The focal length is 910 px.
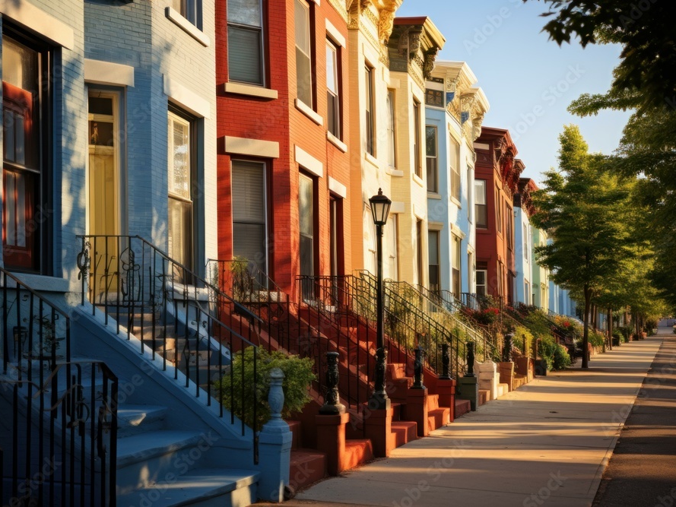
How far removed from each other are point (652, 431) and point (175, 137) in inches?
359

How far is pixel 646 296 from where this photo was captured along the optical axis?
49.2 metres

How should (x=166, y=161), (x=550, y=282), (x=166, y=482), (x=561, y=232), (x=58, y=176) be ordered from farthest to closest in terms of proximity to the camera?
(x=550, y=282) → (x=561, y=232) → (x=166, y=161) → (x=58, y=176) → (x=166, y=482)

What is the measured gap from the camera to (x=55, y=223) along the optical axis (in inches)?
373

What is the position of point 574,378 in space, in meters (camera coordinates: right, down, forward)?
(7.49, 3.97, 28.72)

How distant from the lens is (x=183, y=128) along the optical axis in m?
12.8

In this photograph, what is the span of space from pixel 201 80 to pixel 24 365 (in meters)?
5.99

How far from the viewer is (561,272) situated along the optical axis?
35.0m

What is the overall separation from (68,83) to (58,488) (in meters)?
4.51

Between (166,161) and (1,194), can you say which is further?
(166,161)

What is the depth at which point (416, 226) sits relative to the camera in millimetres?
24483

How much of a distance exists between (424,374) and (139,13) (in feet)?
25.8

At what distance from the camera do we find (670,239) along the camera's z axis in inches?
876

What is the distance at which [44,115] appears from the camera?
953 centimetres

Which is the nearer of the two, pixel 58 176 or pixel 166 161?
pixel 58 176

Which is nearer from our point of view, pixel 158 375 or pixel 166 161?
pixel 158 375

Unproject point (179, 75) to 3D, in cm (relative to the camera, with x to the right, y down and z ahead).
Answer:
(-217, -243, 1235)

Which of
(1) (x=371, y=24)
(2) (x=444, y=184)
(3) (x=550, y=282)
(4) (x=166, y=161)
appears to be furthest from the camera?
(3) (x=550, y=282)

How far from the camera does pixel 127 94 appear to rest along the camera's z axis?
11.3m

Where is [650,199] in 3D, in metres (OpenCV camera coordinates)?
(6.06, -1.05, 17.60)

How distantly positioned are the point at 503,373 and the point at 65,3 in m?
15.8

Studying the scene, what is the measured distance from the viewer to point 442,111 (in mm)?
27567

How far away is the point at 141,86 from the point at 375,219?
371 centimetres
